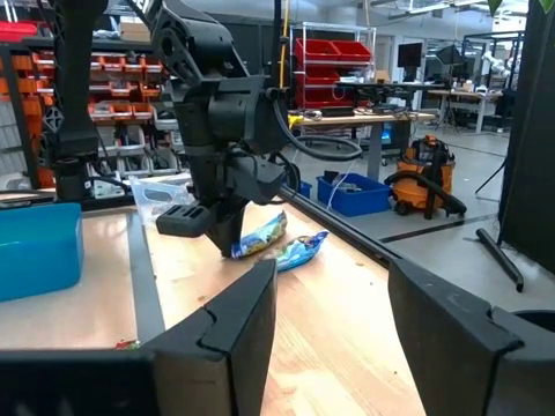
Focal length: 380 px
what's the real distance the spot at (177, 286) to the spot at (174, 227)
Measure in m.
It comes to 0.084 metres.
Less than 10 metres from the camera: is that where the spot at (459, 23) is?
yes
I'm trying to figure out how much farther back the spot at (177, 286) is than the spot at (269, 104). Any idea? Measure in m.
The spot at (177, 286) is farther by 0.078 metres.
